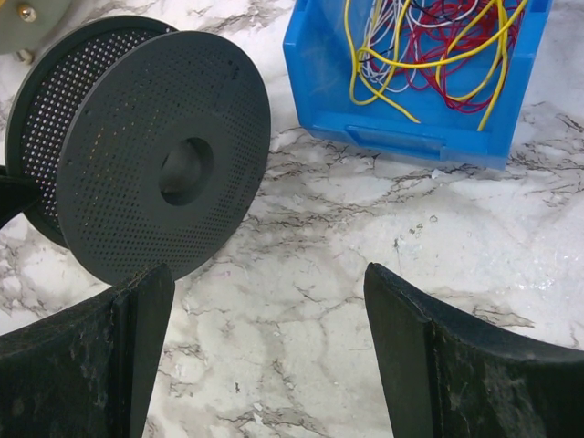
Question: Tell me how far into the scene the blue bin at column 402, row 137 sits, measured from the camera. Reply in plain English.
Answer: The blue bin at column 402, row 137 sits 28.8 centimeters from the camera.

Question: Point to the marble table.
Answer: column 530, row 237

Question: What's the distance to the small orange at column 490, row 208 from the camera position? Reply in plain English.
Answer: I don't see the small orange anywhere in the frame.

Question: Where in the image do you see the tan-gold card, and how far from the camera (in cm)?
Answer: I can't find the tan-gold card in this picture.

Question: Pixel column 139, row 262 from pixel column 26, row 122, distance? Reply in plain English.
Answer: The real-world distance between pixel column 139, row 262 and pixel column 26, row 122 is approximately 11.8 centimeters.

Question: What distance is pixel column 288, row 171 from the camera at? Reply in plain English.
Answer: Pixel column 288, row 171 has a depth from the camera of 37.9 centimeters.

